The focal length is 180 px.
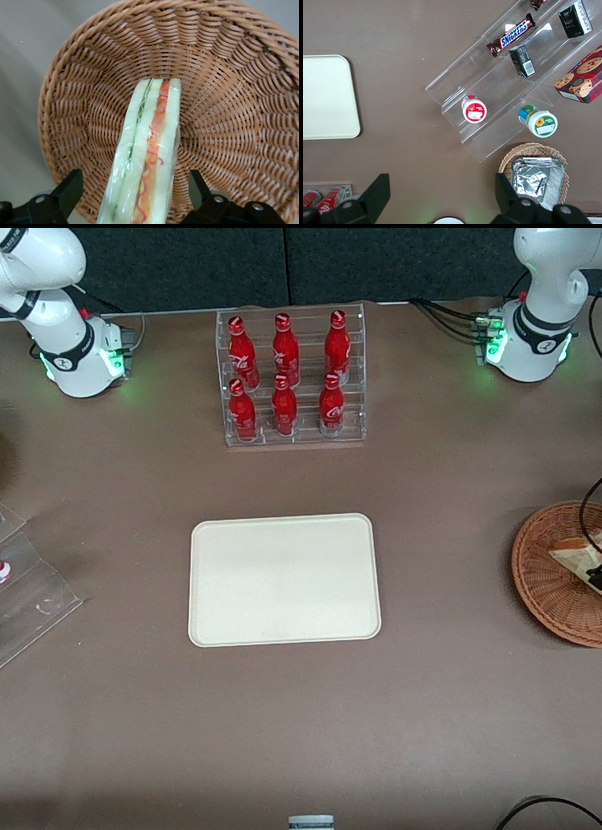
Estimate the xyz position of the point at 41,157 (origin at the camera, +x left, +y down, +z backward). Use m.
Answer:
(0.177, 0.069, -0.291)

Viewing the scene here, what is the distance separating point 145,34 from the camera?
0.183 metres

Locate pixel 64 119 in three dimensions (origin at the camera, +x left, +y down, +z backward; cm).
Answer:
(10.6, 0.6, -22.3)

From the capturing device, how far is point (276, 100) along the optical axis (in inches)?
6.92

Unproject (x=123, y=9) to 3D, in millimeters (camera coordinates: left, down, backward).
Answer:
(24, -93, -159)

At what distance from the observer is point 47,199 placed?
0.348ft

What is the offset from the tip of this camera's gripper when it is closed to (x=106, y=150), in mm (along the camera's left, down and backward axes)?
(49, -4, -84)

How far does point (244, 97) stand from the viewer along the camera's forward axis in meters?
0.196

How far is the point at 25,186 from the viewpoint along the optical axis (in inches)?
12.45

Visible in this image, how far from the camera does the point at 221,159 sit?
218 millimetres

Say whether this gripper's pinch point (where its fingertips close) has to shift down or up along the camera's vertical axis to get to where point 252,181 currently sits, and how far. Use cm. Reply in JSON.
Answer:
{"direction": "down", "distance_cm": 2.8}

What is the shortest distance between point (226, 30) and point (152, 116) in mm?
99

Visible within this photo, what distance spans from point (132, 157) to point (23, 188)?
285 millimetres

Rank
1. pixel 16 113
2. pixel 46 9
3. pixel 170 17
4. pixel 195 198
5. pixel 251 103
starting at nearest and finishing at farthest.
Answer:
pixel 195 198
pixel 170 17
pixel 251 103
pixel 46 9
pixel 16 113

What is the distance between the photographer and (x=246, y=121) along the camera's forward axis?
20.2 cm

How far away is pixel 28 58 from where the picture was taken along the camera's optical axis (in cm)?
24.7

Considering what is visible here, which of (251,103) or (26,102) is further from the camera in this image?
(26,102)

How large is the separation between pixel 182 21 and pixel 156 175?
0.449 feet

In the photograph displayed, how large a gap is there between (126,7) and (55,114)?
141 millimetres

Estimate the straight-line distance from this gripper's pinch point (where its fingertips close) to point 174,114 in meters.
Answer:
0.062

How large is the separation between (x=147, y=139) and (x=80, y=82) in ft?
0.378

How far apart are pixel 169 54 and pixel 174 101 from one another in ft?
0.199

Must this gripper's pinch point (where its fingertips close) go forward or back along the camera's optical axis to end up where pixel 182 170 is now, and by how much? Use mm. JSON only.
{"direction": "forward", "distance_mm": 71}

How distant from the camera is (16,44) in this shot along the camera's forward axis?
0.245m

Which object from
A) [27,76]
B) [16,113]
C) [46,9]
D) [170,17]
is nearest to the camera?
[170,17]

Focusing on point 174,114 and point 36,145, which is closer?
point 174,114

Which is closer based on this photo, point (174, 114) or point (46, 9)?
point (174, 114)
